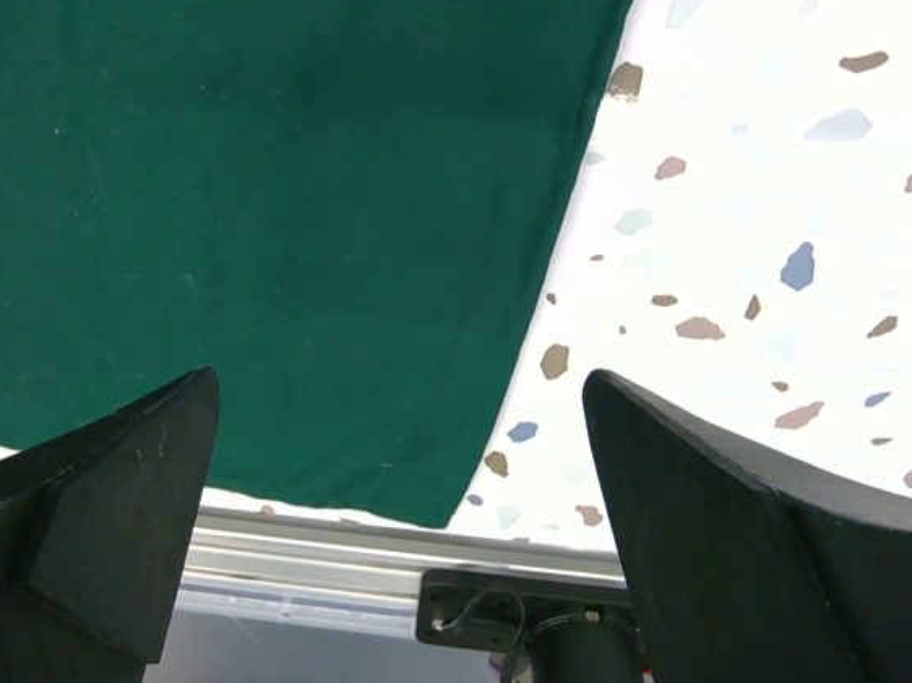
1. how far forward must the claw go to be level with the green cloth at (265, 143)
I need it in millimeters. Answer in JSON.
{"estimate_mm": 111}
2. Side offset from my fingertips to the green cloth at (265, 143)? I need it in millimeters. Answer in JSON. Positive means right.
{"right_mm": -50}
